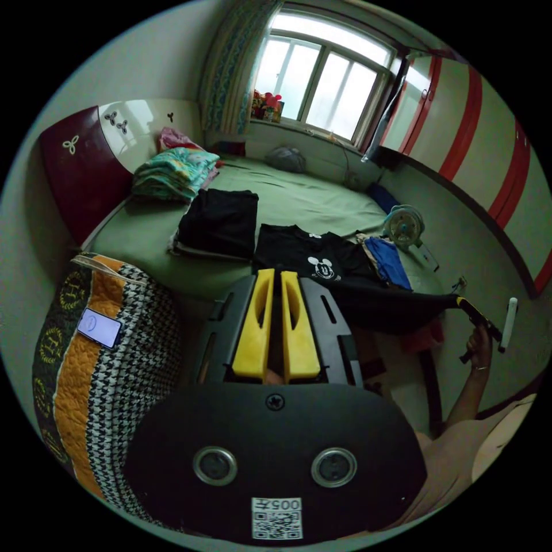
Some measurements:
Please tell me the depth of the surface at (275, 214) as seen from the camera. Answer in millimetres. about 1062 millimetres
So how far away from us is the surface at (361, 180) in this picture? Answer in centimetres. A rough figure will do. about 222 centimetres
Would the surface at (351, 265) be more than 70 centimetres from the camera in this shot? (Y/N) Y
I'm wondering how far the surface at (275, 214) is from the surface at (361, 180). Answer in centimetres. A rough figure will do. about 223 centimetres
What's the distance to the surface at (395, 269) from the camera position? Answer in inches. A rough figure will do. about 38 inches
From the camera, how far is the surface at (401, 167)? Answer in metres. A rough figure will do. about 1.71 metres
